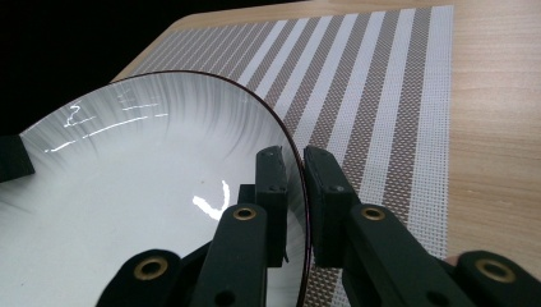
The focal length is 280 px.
The z-distance from the camera to the point at (135, 164) is 175 mm.
From the lens, the point at (352, 269) is about 69 mm away.
Of the two, the point at (474, 127) and the point at (221, 35), the one nearest the camera is the point at (474, 127).
The point at (377, 22) is at a depth of 225 mm.
